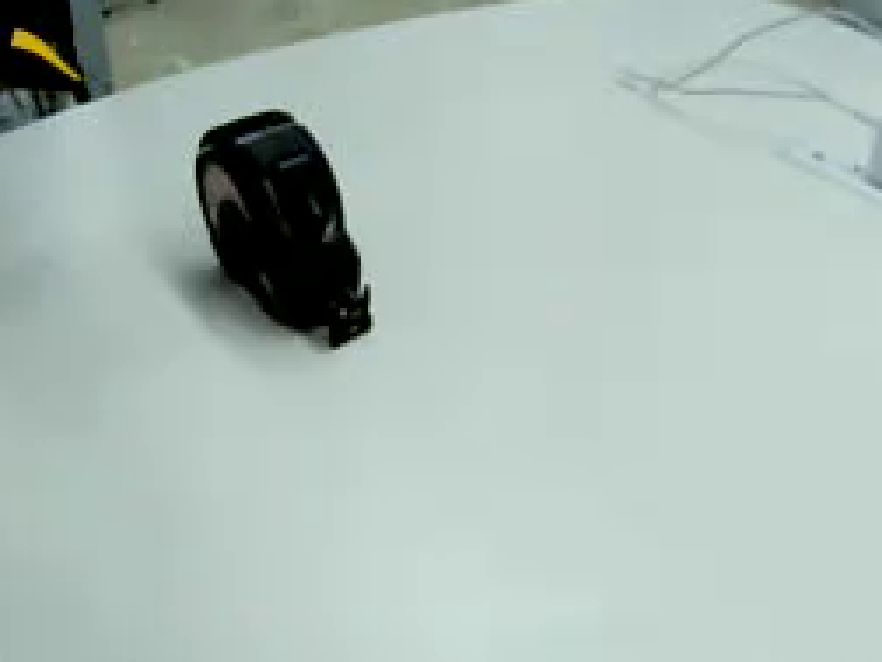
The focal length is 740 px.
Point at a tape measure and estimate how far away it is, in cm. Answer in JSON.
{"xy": [274, 208], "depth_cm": 31.5}
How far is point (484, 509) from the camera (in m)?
0.248
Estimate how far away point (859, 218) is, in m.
0.404
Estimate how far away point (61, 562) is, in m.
0.227
